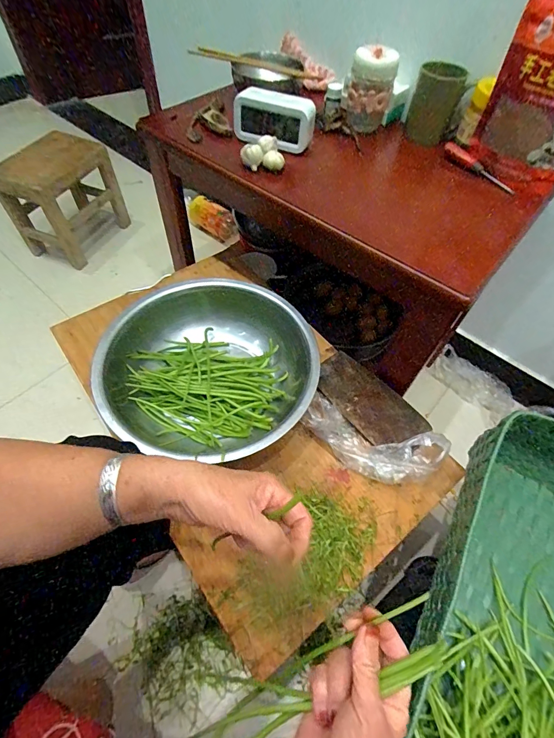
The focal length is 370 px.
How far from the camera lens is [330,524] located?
505 millimetres

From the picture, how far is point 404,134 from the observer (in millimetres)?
684

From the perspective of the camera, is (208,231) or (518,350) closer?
(518,350)

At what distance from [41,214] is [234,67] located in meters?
0.676

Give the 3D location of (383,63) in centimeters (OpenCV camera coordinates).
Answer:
(16.9, -48.5, 58.5)

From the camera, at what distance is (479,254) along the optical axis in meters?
0.655

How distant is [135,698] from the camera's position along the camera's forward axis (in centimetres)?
60.0

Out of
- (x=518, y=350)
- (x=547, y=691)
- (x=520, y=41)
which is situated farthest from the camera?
(x=518, y=350)

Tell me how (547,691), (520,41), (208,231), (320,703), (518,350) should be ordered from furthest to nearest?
(208,231) > (518,350) > (520,41) > (547,691) > (320,703)

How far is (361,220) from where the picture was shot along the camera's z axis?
0.734m

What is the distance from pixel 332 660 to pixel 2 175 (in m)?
1.234

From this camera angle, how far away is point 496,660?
45.2 centimetres

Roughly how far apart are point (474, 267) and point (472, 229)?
2.64 inches

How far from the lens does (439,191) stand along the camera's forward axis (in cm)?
64.7

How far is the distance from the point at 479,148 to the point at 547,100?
3.80 inches

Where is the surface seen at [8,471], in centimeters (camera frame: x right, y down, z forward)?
(-21.3, 8.1, 29.1)

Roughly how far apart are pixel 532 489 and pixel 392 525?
0.872 ft

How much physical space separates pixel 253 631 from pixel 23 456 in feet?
1.108

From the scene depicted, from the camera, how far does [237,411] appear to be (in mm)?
591

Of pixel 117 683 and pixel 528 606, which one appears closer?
pixel 528 606

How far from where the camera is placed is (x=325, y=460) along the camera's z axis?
0.573 m

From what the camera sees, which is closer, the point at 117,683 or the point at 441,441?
the point at 441,441

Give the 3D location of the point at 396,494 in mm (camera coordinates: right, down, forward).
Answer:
(178, 187, 550)
